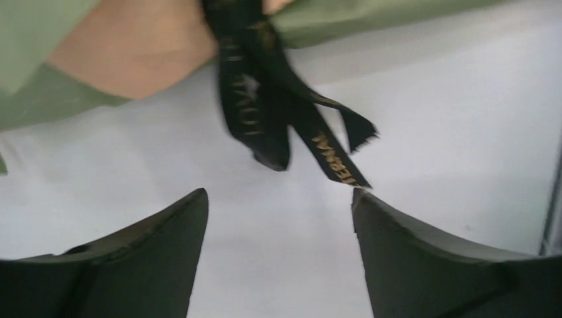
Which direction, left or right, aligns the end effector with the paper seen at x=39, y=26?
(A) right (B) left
B
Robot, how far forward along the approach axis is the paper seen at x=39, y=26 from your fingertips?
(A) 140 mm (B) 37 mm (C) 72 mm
B
